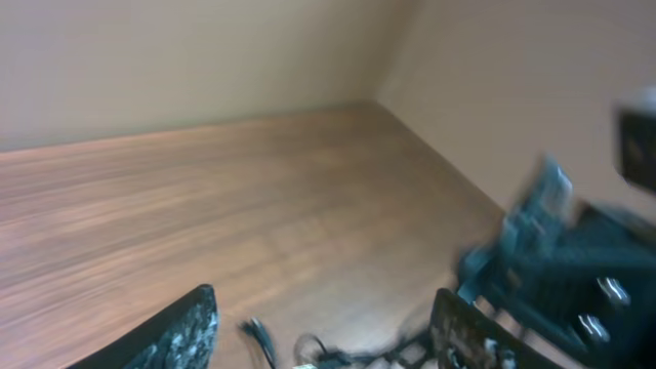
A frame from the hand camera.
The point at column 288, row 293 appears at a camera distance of 47.9 centimeters.
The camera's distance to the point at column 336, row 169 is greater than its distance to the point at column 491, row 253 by 55.9 centimeters.
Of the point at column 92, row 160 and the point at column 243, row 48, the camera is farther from the point at column 243, row 48.
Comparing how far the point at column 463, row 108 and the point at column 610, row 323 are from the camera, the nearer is the point at column 610, row 323.
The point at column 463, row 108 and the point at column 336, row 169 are 39.4 centimeters apart.
